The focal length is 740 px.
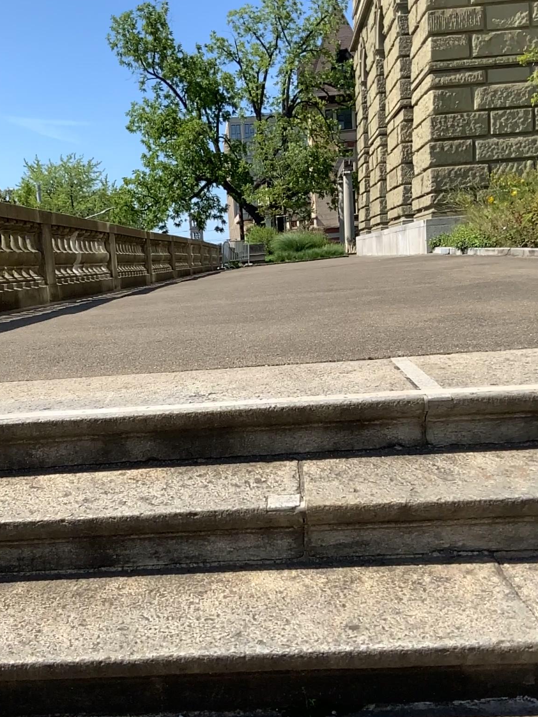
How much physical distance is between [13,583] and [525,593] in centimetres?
106

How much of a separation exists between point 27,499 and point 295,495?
61cm

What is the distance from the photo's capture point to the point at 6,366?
2694mm

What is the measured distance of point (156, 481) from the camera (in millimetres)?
1726

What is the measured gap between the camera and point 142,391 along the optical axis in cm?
203

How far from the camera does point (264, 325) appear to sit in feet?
10.5

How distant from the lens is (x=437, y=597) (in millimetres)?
1442

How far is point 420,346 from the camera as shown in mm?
2529

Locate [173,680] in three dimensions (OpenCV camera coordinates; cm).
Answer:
(-17, 59, 136)

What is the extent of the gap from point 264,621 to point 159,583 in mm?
289

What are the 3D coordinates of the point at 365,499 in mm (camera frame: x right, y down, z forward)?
(204, 299, 1588)

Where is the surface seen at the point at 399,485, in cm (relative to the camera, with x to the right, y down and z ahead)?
(29, 28, 165)

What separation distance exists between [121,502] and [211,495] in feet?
0.67

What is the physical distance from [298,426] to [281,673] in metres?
0.68

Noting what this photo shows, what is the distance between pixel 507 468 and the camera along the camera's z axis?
1.71 m

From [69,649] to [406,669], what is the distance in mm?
599

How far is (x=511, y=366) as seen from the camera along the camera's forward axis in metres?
2.18

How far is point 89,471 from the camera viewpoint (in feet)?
6.01
